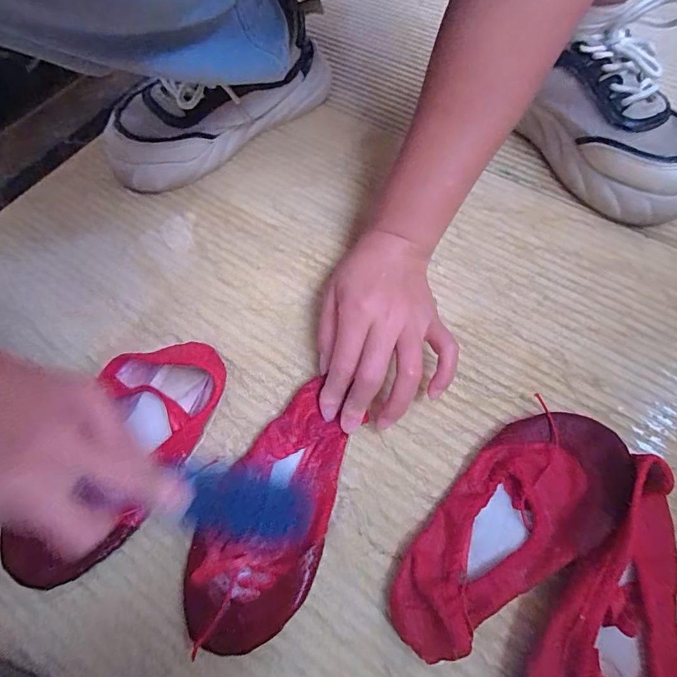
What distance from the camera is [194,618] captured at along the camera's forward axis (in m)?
0.250

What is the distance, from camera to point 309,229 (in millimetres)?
387

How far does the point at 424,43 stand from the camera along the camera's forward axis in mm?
584

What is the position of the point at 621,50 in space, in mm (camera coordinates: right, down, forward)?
(217, -221, 314)

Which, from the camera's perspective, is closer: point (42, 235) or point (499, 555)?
point (499, 555)

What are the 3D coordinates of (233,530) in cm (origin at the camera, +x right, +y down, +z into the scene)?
(-6.6, 12.0, 26.9)

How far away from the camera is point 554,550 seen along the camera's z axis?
24.0cm

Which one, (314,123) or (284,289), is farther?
(314,123)

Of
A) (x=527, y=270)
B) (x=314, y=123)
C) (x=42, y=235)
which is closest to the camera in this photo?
(x=527, y=270)

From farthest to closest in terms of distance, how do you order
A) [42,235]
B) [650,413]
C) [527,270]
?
[42,235] → [527,270] → [650,413]

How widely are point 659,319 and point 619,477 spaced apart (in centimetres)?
14.7

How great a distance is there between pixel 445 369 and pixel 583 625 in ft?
0.500

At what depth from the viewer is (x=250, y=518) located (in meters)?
0.272

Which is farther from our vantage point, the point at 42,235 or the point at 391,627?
the point at 42,235

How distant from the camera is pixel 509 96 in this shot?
9.80 inches

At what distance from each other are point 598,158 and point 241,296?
1.046 ft

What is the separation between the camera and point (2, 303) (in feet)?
1.210

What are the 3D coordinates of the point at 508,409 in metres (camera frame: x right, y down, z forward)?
(0.122, 0.050, 0.300)

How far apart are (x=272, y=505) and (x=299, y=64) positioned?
395mm

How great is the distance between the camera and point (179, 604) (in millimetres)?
264

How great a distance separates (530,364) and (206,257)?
284 mm

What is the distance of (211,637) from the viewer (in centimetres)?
24.4

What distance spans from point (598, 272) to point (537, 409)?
0.450 feet
